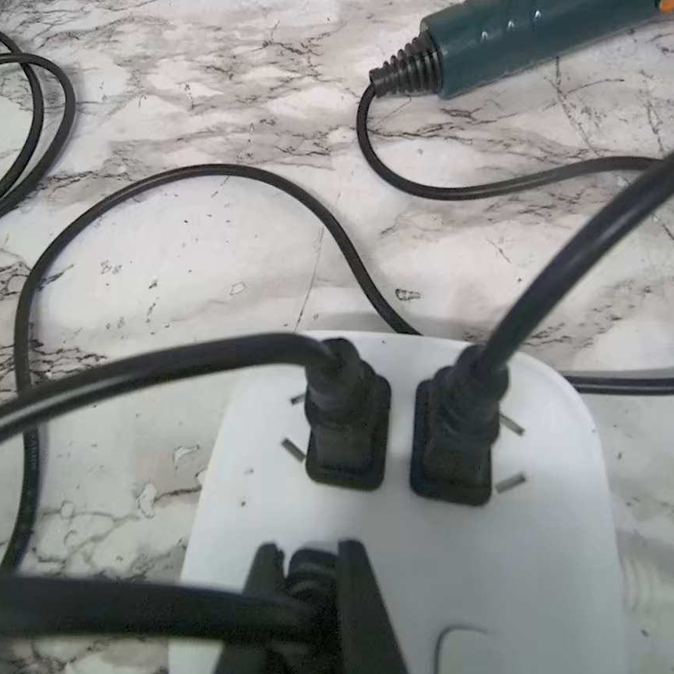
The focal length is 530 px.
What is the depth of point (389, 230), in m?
0.19
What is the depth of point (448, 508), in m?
0.10
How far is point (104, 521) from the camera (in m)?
0.15
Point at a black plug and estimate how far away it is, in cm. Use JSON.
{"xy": [449, 466], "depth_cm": 10.3}
